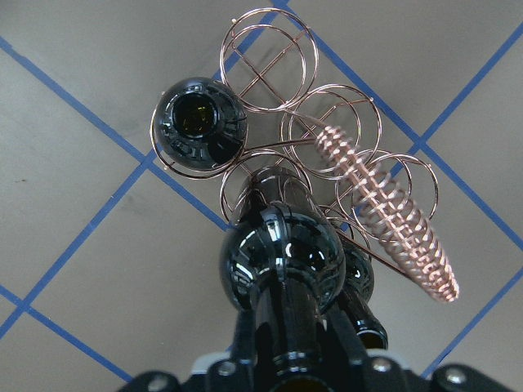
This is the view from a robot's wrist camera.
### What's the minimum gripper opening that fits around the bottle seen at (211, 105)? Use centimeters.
7.0 centimeters

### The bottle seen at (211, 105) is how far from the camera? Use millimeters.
272 millimeters

